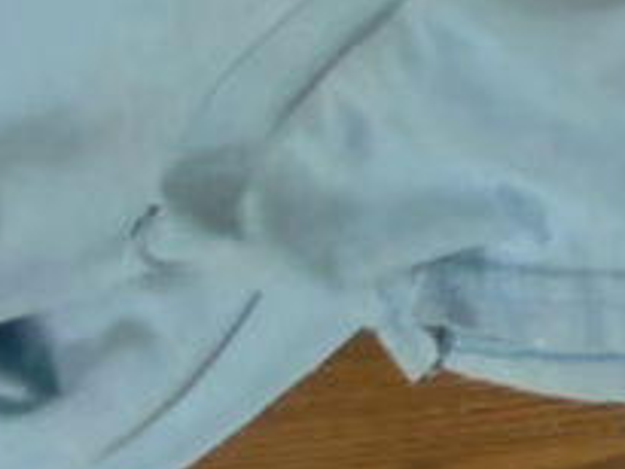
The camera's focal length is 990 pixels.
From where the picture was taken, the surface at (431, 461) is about 27 cm away.
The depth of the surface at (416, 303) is 22 cm.
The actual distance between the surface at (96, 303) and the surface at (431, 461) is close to 11 cm.
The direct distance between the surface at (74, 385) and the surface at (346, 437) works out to 10 cm.
